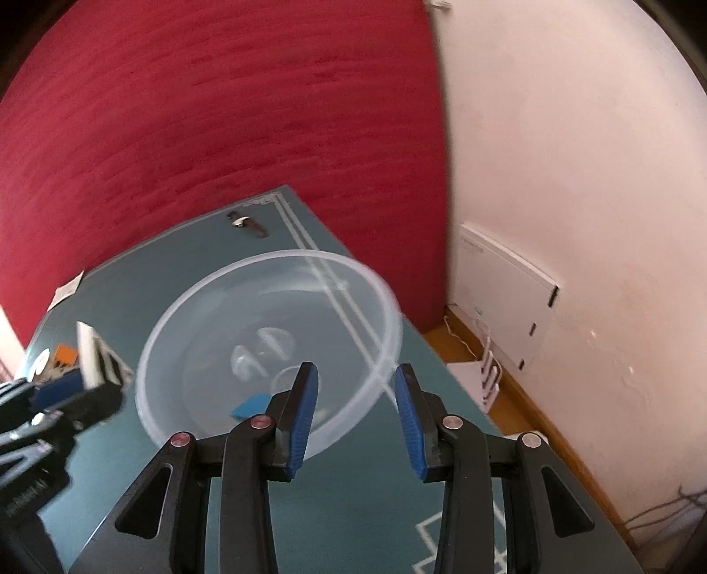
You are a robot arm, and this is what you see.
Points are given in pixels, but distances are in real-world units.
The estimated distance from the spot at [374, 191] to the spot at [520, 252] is 44.2 cm.
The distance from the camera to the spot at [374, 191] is 71.9 cm.
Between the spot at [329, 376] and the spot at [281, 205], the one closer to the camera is the spot at [329, 376].
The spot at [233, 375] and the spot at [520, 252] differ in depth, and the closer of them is the spot at [233, 375].
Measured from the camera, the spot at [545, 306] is 58.8 cm away.
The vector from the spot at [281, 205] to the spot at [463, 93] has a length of 60.7 cm.
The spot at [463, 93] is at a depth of 56.5 cm.
